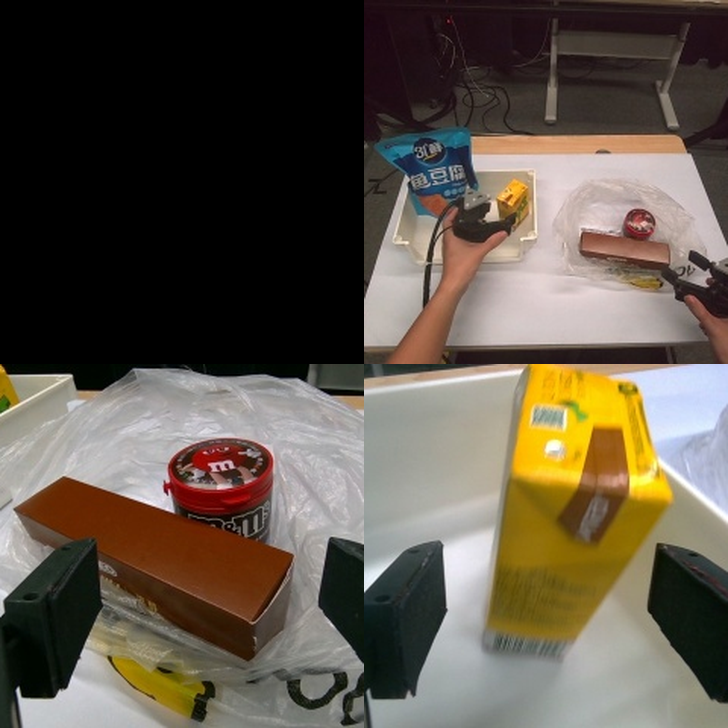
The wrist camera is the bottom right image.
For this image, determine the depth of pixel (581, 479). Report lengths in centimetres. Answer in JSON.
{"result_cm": 8.4}
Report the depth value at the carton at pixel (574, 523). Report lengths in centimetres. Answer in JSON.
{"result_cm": 9.3}
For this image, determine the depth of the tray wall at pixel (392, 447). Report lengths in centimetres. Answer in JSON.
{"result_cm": 15.8}
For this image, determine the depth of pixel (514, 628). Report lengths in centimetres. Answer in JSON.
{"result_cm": 14.0}
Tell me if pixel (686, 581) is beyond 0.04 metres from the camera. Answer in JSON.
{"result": true}
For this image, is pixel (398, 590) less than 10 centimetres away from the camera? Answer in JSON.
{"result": true}
